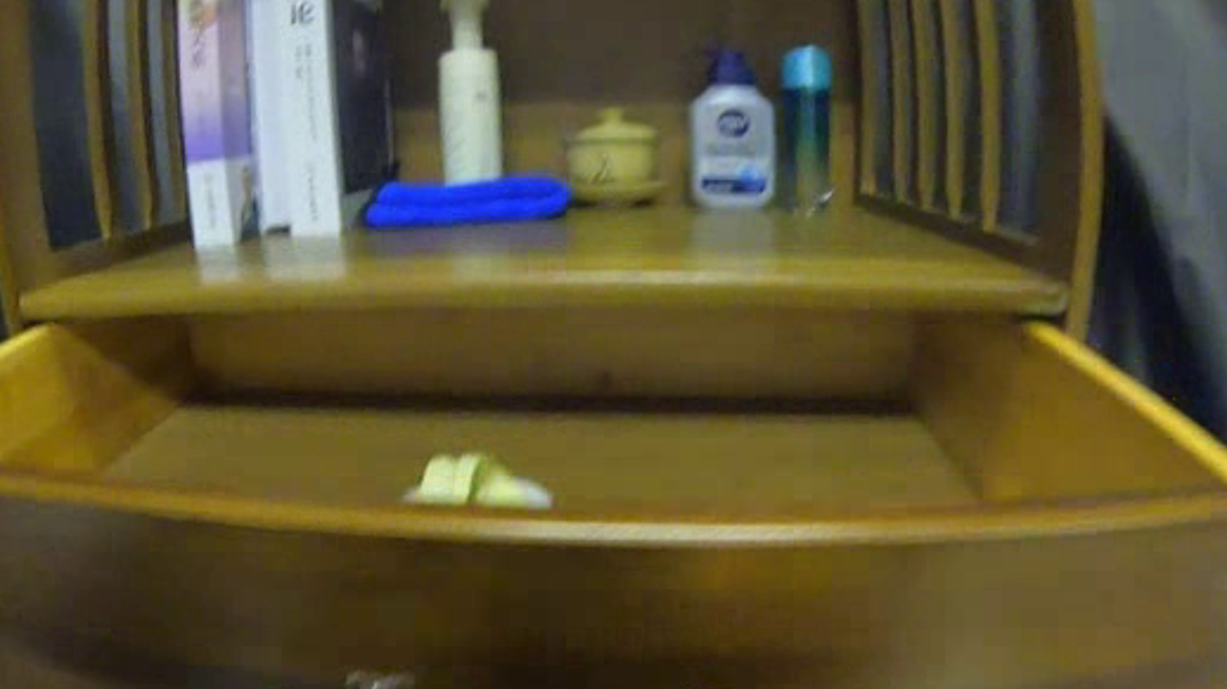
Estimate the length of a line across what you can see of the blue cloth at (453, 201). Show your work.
Physical span ≈ 13.5 cm
Edge pixels: (367, 207), (570, 195)
Span in pixels = √((570 − 367)² + (207 − 195)²) = 203 px
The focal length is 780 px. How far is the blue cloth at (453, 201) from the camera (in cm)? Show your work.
Depth = focal length × physical span / span in pixels = 780 × 13.5 / 203 = 51.9 cm
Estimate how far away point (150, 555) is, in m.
0.155
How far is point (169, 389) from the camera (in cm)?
46.0
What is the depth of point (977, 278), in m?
0.301
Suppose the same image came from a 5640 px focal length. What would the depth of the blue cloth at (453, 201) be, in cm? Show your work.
Depth = focal length × physical span / span in pixels = 5640 × 13.5 / 203 = 375.1 cm
